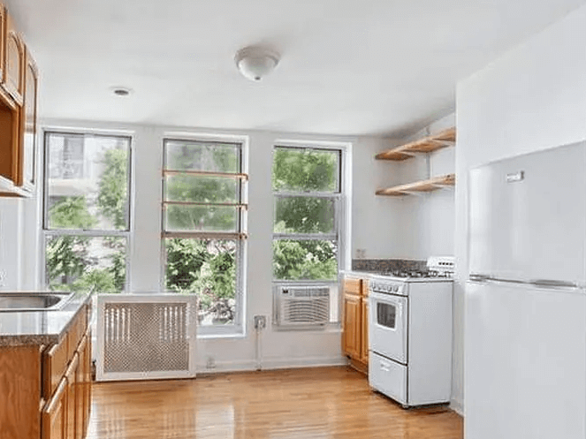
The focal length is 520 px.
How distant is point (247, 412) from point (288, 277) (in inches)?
72.3

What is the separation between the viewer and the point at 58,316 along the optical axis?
6.16 feet

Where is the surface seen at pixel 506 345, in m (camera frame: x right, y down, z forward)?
(0.93, 0.56, 2.35)

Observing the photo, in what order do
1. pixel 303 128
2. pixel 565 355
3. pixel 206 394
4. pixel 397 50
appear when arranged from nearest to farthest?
pixel 565 355 → pixel 397 50 → pixel 206 394 → pixel 303 128

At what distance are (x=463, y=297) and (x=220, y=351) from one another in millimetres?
2299

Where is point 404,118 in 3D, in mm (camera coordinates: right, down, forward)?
(1026, -941, 5052)

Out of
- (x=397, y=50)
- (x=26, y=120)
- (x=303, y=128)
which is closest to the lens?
(x=26, y=120)

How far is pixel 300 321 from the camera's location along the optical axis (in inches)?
208

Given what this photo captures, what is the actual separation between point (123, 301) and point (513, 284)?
129 inches

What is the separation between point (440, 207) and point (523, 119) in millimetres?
1650

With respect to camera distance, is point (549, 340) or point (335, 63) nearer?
point (549, 340)

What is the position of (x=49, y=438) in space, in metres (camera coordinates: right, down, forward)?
(-0.76, 0.68, 1.53)

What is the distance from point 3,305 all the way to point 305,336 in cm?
318

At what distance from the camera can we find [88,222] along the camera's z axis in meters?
4.78

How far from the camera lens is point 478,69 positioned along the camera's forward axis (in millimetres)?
3863

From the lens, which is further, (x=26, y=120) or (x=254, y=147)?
(x=254, y=147)

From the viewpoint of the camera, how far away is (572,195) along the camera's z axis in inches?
81.4

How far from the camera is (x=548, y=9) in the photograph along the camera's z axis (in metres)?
3.02

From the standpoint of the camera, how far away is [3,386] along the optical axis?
1464mm

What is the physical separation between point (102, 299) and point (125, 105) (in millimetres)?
1698

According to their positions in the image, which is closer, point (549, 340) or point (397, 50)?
point (549, 340)

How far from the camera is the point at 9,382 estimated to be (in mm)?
1470

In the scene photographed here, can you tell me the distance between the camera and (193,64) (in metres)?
3.57
